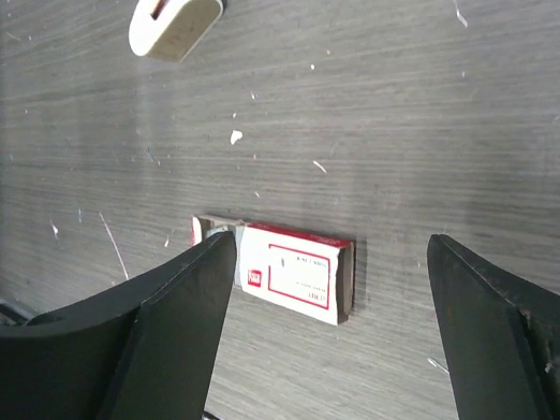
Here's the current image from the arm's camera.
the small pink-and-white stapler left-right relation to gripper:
Left.
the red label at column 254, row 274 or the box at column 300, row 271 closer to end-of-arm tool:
The box.
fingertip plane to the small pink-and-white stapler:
14.5 cm.
